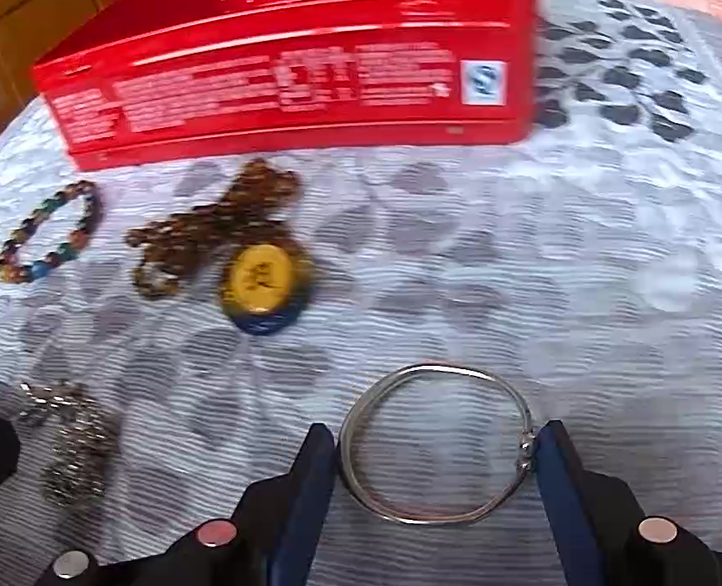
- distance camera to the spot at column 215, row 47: 190 mm.
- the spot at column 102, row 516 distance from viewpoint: 130 mm.
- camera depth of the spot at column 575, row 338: 142 mm.
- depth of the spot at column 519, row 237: 171 mm.
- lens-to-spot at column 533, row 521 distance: 112 mm.
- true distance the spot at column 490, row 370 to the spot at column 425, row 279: 40 mm.
